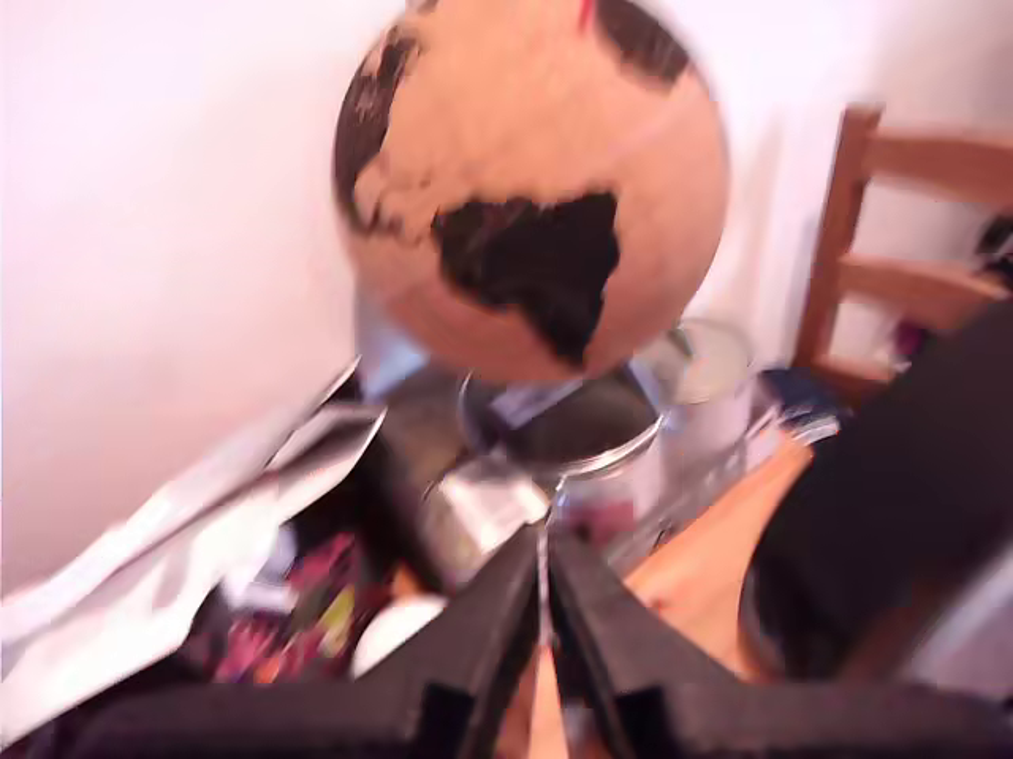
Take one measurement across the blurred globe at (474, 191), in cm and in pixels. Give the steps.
True size ≈ 21.1 cm
Edge pixels: (334, 191), (727, 191)
Size in pixels = 727 - 334 = 393 px
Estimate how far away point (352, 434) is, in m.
0.45
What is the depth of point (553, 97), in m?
0.34
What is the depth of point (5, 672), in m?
0.34
